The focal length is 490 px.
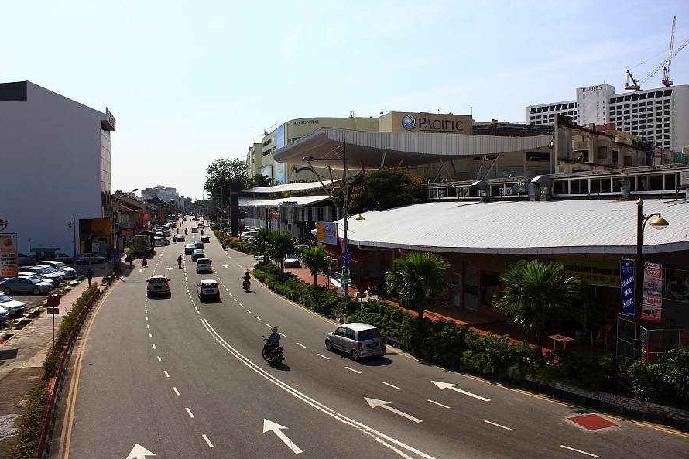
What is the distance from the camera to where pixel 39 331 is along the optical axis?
27.8 metres

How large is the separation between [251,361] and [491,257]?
14.5 m

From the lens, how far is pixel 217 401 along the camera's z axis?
1630 cm

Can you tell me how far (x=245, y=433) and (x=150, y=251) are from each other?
68459mm

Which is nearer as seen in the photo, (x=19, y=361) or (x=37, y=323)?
(x=19, y=361)

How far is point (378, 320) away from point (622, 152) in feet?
198

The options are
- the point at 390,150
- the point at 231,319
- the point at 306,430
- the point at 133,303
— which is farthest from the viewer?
the point at 390,150

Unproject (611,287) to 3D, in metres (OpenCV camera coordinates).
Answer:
(11.56, 2.51, 21.28)

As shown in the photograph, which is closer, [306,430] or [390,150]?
[306,430]

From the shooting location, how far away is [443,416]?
14.6 m

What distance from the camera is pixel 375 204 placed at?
54.6 m

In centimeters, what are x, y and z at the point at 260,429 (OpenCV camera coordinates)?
(-236, 561, 1385)

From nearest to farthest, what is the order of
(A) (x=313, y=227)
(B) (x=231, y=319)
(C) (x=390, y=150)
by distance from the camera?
1. (B) (x=231, y=319)
2. (C) (x=390, y=150)
3. (A) (x=313, y=227)

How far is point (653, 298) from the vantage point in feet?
51.3

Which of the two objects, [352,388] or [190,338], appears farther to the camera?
[190,338]

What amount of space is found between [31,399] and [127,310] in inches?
801

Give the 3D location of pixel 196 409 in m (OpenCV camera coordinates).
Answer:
(-4.70, 5.69, 15.62)

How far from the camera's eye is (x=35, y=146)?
198 ft

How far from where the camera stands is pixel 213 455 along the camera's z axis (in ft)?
40.1

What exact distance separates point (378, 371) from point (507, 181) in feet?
80.7

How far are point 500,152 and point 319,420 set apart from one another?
2030 inches

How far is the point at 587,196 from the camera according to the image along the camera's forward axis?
31.9 m

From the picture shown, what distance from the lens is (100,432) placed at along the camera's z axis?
14.0 m
